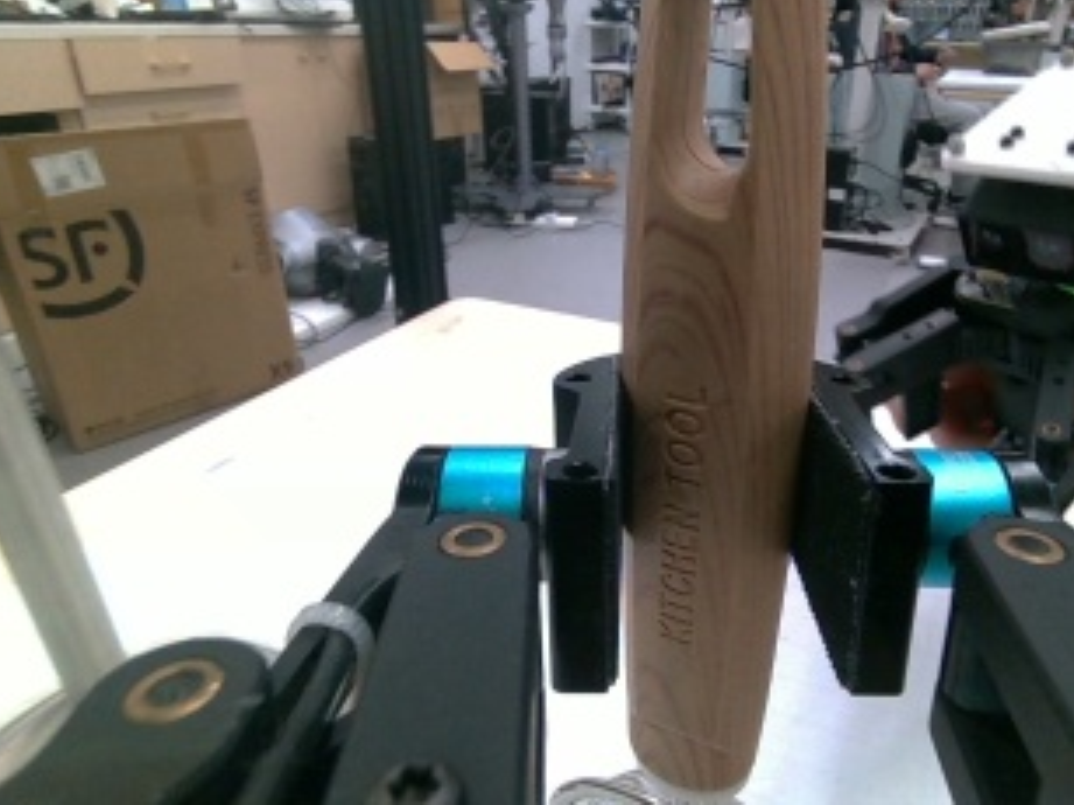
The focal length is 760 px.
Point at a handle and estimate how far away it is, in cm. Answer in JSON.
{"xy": [725, 225], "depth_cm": 8.4}
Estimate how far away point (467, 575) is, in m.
0.066
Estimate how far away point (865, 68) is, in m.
3.245
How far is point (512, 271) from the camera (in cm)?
291.9
